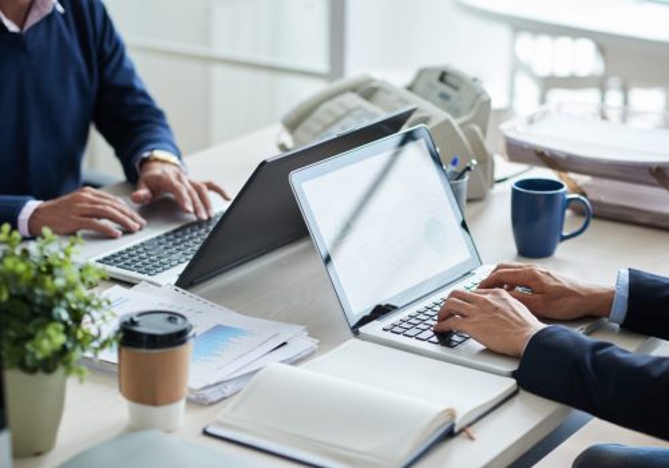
### Tell me if the blue ceramic mug is nearer to the camera than 120 centimetres.
no

### How far do you reckon the blue ceramic mug at 542,215 is from the coffee cup lid at 154,329? Round it. Spell it out.
seventy centimetres

### Find the distance between the paper coffee cup and the camera. Round it. Spell it out.
one hundred eighty centimetres

### The paper coffee cup at 155,368 from the laptop keyboard at 163,249, distance? Round it. Spell it out.
fifty-one centimetres

### Estimate the camera's range to the desk telephone. Round it. Spell it out.
two hundred fifty-five centimetres

### Quick one: the coffee cup lid at 154,329 nearer the lens than the laptop keyboard at 163,249?
yes

